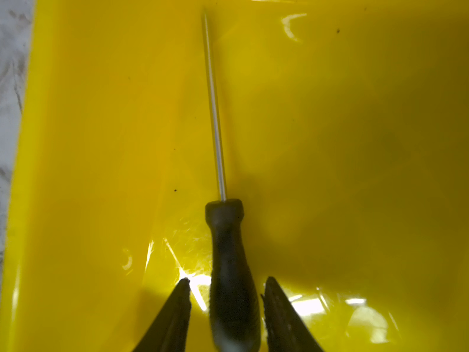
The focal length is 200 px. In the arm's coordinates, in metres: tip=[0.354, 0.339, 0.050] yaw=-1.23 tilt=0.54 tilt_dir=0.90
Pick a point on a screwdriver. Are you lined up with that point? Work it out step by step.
Screwdriver: pixel (234, 306)
Going straight down, the gripper lands at: (225, 288)
Gap right in the picture ≈ 0.006 m
Gap up in the picture ≈ -0.005 m
Picture right, in the arm's axes = (cos(yaw), sin(yaw)) = (cos(-1.23), sin(-1.23)) = (0.334, -0.942)
Picture up, in the arm's axes = (-sin(yaw), cos(yaw)) = (0.942, 0.334)
Move = gap right * picture right + gap up * picture up = 0.006 * (0.334, -0.942) + (-0.005) * (0.942, 0.334) = (-0.003, -0.007) m
Goal = tip + move = (0.354, 0.339) + (-0.003, -0.007) = (0.351, 0.332) m
Length of the move = sqrt((-0.003)^2 + (-0.007)^2) = 0.008 m
Lined up (within 0.02 m)? 0.008 < 0.02, so yes
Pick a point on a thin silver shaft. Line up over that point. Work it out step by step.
Thin silver shaft: pixel (209, 58)
Going straight down, the gripper lands at: (225, 288)
Gap right in the picture ≈ -0.013 m
Gap up in the picture ≈ 0.111 m
Picture right, in the arm's axes = (cos(yaw), sin(yaw)) = (cos(-1.23), sin(-1.23)) = (0.334, -0.942)
Picture up, in the arm's axes = (-sin(yaw), cos(yaw)) = (0.942, 0.334)
Move = gap right * picture right + gap up * picture up = -0.013 * (0.334, -0.942) + 0.111 * (0.942, 0.334) = (0.100, 0.049) m
Goal = tip + move = (0.354, 0.339) + (0.100, 0.049) = (0.454, 0.388) m
Length of the move = sqrt(0.100^2 + 0.049^2) = 0.111 m
Lined up to begin with (within 0.02 m)? 0.111 >= 0.02, so no
